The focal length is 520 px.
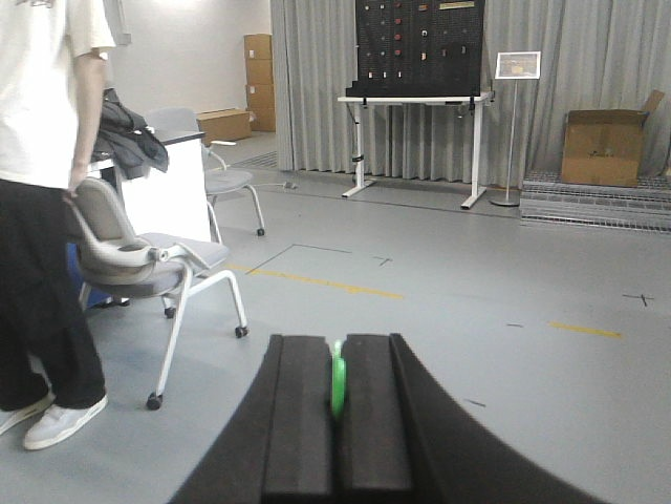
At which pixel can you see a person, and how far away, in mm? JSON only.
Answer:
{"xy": [41, 211], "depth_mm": 1329}

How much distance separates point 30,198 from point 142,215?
1.227 meters

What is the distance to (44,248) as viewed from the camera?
1.350 metres

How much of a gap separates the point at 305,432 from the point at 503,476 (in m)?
0.031

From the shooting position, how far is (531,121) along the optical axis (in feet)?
13.907

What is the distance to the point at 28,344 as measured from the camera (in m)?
1.439

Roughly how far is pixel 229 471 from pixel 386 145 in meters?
4.876

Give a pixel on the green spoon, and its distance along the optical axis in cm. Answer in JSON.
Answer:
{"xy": [338, 382], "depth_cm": 9.9}

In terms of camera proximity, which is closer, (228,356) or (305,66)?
(228,356)

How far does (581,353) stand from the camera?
2.032 m

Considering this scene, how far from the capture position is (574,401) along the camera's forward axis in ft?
5.762

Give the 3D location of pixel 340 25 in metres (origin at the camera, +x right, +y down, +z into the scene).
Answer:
(0.049, -1.918, 4.753)

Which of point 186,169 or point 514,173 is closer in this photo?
point 186,169

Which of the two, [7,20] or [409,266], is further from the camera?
[409,266]

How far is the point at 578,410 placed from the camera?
1.715 meters

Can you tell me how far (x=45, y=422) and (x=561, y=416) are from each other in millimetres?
1651

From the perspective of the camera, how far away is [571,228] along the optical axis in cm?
346.1

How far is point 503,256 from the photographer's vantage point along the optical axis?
118.72 inches

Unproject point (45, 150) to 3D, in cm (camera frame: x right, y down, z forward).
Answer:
(-72.9, -21.5, 131.9)
